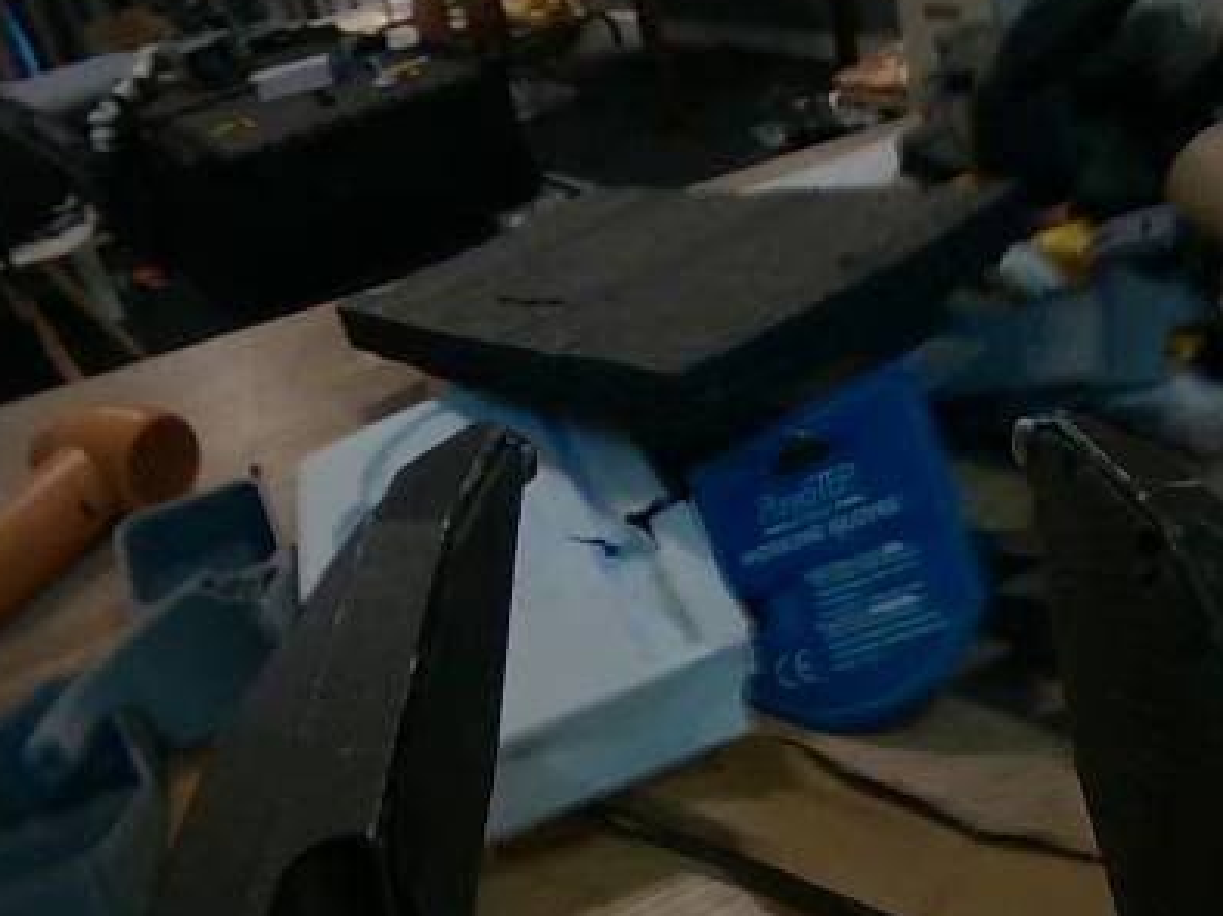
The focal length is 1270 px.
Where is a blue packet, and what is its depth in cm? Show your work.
Position in the image: (842, 554)
Edges: (800, 408), (893, 720)
Size in pixels = √((893 - 800)² + (720 - 408)²) = 326 px
Actual size ≈ 8.7 cm
Distance from the camera = focal length × actual size / size in pixels = 1270 × 8.7 / 326 = 33.9 cm
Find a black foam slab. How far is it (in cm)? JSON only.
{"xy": [681, 293], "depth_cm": 43.7}
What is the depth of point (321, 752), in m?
0.07
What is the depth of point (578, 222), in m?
0.56
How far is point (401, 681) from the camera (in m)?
0.07
